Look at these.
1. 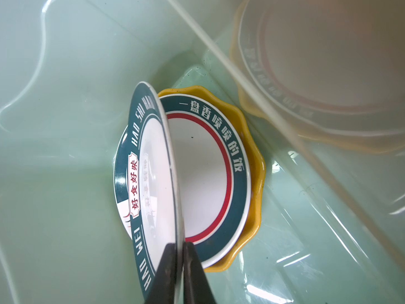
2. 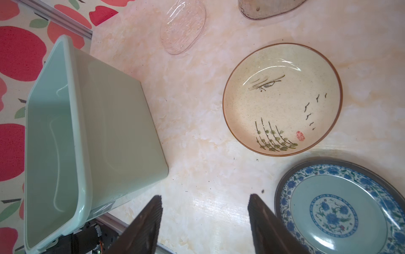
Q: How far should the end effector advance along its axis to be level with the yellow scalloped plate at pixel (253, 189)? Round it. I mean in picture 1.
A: Around 7 cm to go.
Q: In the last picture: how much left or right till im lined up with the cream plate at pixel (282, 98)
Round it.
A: Approximately 15 cm right.
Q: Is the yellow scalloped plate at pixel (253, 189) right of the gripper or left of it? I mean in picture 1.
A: The yellow scalloped plate at pixel (253, 189)? right.
